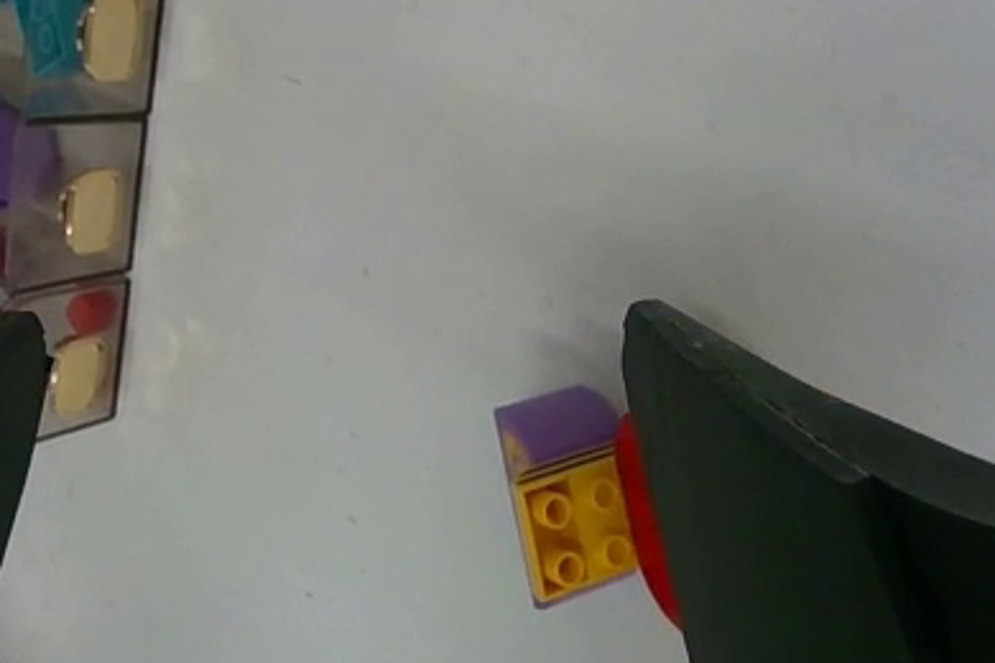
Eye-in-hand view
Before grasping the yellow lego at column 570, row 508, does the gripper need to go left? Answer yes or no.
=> No.
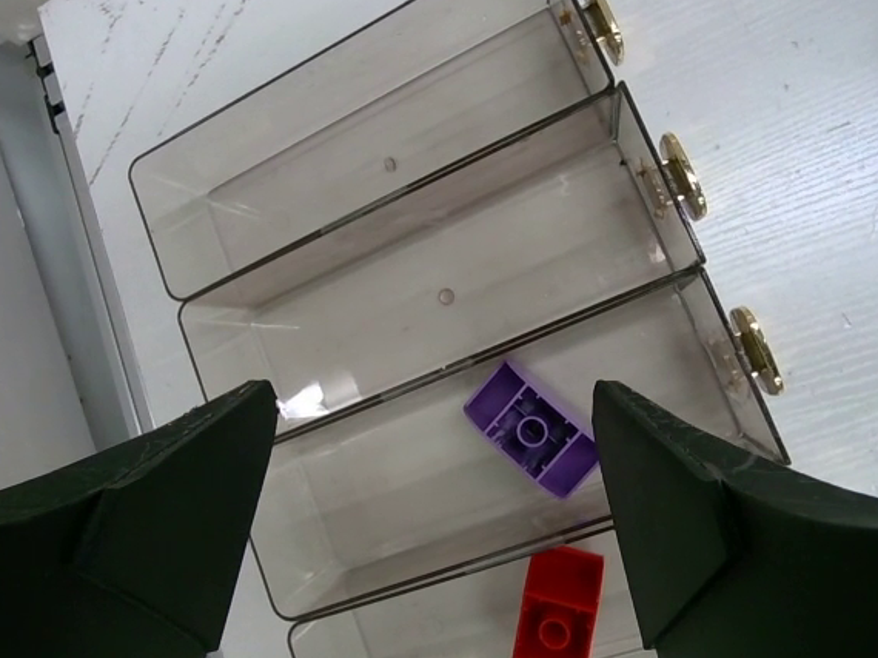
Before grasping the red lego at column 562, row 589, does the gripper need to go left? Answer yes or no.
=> No.
